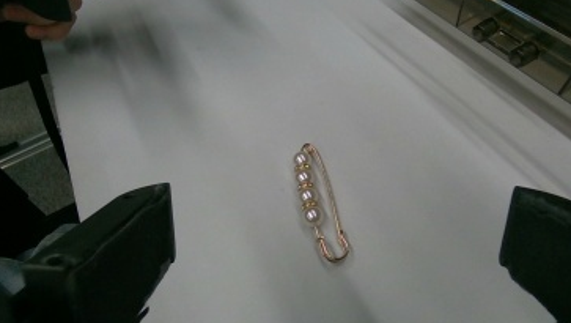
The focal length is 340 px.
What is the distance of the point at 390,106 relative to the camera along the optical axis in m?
0.23

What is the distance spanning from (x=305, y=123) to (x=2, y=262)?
32.6 centimetres

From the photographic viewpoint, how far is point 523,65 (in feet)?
0.56

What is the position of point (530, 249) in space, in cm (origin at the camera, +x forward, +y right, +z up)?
(7.7, 5.8, -2.1)

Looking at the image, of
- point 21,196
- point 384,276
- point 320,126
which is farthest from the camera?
point 21,196

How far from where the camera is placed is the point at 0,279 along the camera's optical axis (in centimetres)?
31.0

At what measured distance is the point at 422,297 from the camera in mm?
161

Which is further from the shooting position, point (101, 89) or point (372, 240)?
point (101, 89)

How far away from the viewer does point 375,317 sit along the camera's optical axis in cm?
16.0

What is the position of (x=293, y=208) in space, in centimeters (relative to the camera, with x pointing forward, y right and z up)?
(19.8, 0.5, -2.7)

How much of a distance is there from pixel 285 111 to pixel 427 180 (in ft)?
0.34

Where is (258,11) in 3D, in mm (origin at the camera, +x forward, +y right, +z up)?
(307, -23, 133)

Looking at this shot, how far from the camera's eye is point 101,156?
24.5 cm

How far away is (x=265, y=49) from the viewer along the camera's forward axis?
0.28m

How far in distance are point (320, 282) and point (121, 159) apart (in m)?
0.16

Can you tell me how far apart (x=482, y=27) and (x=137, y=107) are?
0.778ft

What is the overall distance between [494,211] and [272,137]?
0.14 metres

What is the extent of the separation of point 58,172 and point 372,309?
1.31 m

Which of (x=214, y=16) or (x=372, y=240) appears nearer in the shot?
(x=372, y=240)

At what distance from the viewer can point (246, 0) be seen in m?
0.32

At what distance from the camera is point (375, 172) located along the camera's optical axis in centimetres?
20.1

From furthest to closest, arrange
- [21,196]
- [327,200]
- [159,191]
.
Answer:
[21,196]
[327,200]
[159,191]

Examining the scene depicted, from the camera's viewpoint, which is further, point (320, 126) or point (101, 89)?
point (101, 89)
